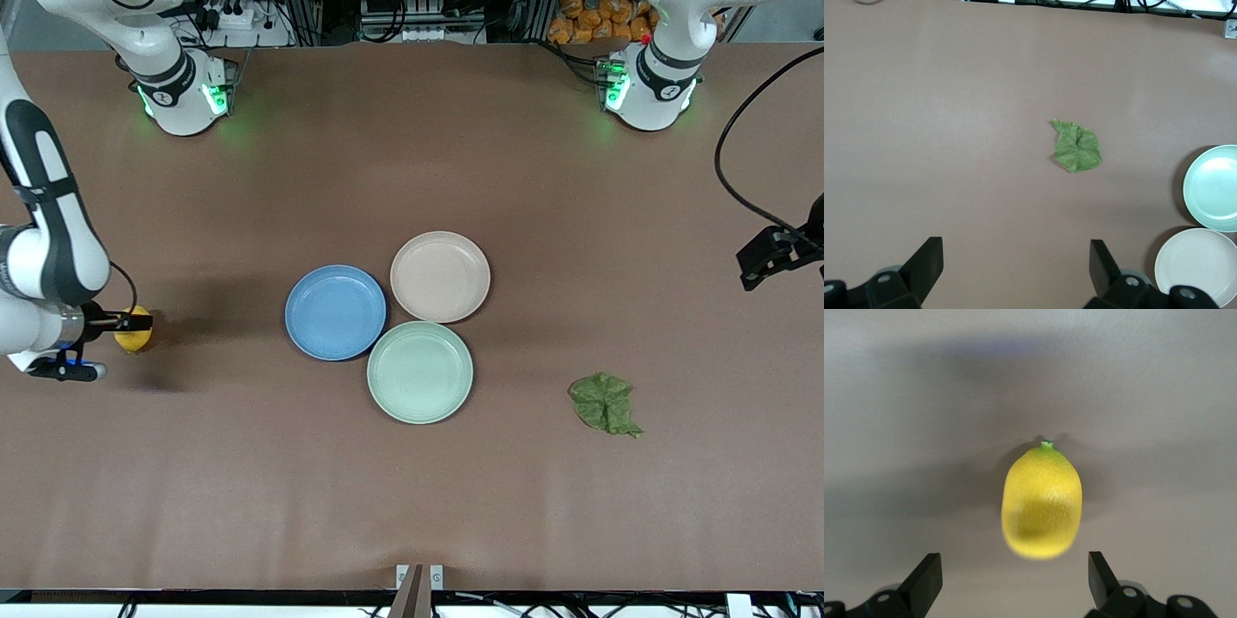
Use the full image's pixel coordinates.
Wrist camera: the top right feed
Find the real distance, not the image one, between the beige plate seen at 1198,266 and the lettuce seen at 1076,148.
~40 cm.
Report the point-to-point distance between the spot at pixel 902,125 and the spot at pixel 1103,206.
~52 cm.
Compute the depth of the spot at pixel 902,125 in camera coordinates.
~60 cm.
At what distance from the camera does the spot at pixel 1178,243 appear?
~58 cm.
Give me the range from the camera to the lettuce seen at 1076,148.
~58 cm.
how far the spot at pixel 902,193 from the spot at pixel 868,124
~19 cm.
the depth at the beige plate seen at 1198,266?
~58 cm.
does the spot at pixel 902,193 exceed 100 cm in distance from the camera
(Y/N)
N.
